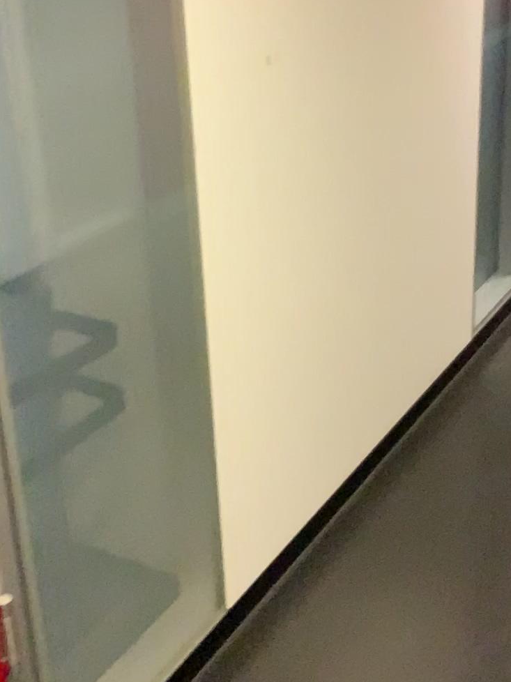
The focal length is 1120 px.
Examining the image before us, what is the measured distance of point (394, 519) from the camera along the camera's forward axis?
2.46 metres

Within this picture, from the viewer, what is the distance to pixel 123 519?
1774 mm

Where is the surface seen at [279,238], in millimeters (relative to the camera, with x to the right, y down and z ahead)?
(44, -186, 2004)

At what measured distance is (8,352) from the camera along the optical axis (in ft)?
4.71

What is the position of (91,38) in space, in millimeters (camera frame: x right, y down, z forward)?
(-219, -403, 1476)

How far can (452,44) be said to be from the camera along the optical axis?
2.52 metres

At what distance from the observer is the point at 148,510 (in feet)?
6.00

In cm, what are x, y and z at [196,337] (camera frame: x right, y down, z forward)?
(-10, -1, 186)

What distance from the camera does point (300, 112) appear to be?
197 centimetres

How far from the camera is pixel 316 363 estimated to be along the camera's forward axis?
2233 millimetres

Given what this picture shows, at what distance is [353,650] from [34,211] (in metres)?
1.10

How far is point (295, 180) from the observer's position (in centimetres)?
201

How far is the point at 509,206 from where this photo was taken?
3.13 meters
